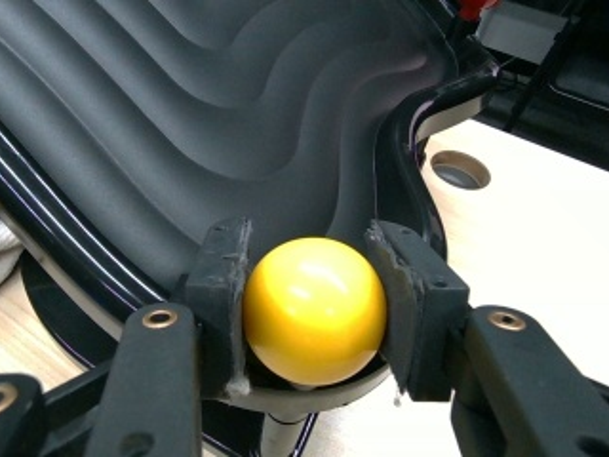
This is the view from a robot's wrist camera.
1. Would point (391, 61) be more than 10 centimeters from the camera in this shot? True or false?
true
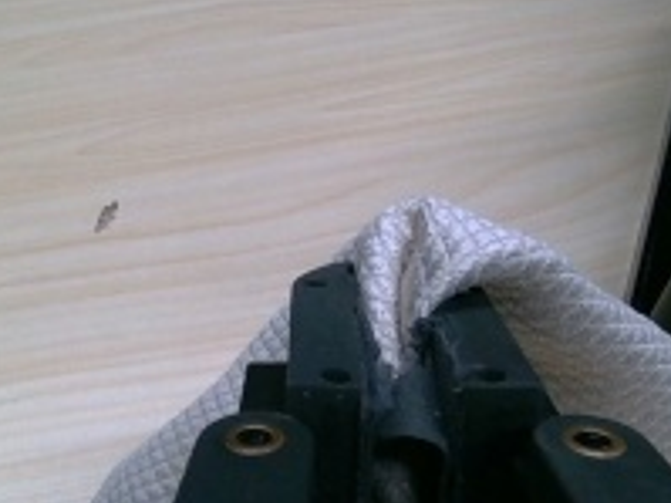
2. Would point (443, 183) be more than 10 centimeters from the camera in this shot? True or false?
true
